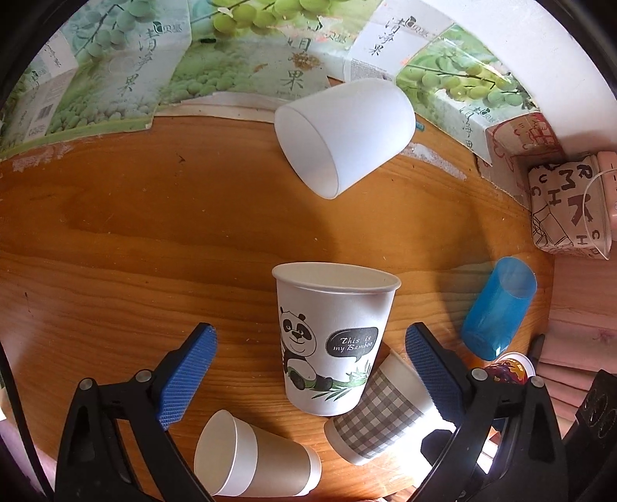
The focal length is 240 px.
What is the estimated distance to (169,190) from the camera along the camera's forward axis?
5.58 inches

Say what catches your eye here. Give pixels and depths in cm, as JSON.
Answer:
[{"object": "wooden counter", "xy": [135, 239], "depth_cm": 13.6}]

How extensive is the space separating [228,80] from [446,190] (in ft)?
0.745

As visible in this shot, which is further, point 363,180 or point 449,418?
point 363,180

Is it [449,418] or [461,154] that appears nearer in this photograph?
[449,418]

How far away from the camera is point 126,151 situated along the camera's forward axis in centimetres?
12.9

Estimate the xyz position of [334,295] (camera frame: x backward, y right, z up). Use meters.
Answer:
(-0.101, 0.011, -0.016)

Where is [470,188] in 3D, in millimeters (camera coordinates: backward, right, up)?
(-217, 184, 79)

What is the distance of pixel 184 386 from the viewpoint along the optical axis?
7.6cm

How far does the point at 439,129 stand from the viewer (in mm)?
205

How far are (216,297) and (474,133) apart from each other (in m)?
0.337

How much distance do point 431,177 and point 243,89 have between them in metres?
0.187

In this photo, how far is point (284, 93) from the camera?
0.521 ft

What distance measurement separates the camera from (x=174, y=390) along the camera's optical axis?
0.068 meters

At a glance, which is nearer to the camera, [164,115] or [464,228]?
[164,115]

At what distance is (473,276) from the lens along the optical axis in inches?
8.62

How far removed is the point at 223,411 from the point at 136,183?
180 millimetres

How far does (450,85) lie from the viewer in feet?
0.563
